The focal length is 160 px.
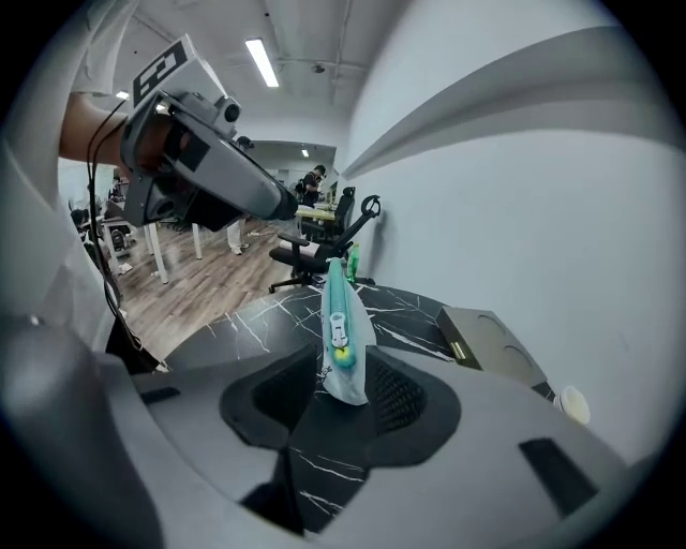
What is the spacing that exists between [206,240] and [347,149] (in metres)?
3.16

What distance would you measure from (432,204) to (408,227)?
0.736ft

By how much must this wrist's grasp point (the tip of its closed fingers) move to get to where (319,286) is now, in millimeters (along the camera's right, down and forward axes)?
(-53, 0, 342)

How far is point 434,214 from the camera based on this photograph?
0.69m

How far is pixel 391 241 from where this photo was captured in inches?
44.59

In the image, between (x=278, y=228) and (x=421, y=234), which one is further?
(x=278, y=228)

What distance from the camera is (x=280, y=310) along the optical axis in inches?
13.34

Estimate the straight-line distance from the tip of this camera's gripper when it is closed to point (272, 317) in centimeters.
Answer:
25.4

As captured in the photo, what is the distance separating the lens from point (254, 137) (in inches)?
109.94

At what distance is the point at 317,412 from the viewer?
171mm

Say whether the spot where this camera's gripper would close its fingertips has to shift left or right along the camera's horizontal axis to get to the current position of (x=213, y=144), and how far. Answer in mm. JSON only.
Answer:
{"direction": "left", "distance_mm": 68}

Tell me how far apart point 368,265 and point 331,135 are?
323.5 cm

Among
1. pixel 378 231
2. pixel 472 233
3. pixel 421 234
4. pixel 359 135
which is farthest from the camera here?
pixel 359 135

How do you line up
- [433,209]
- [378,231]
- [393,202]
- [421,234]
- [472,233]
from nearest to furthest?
1. [472,233]
2. [433,209]
3. [421,234]
4. [393,202]
5. [378,231]

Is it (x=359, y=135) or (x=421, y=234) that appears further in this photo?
(x=359, y=135)

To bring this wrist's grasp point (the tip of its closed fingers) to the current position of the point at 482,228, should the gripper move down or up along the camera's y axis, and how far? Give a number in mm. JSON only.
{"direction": "up", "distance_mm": 184}

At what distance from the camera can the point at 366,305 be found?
15.76 inches

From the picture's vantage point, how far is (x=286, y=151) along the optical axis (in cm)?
370.5

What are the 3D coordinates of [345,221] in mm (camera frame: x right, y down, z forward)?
(76, -829, 2819)

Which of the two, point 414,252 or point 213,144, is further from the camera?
point 414,252

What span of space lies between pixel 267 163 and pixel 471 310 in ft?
16.93

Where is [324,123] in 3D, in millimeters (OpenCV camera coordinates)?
(-374, -3149, 2838)

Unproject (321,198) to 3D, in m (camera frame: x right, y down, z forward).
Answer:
(-0.486, -1.646, 3.672)

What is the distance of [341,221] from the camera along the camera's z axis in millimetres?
2582

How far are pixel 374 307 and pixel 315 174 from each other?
3341 mm

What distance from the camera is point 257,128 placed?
270.1cm

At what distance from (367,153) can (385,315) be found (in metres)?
1.79
